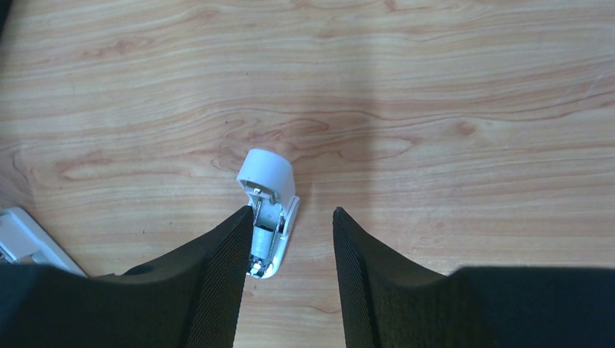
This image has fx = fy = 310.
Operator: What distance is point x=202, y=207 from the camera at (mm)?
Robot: 221 mm
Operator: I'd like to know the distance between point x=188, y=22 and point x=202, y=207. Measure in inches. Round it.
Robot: 5 in
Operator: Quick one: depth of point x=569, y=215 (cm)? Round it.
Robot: 18 cm
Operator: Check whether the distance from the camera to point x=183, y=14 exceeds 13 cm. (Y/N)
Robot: Y
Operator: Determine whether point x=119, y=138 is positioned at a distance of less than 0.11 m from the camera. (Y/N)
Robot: N
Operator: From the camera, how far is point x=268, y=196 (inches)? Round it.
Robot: 6 in
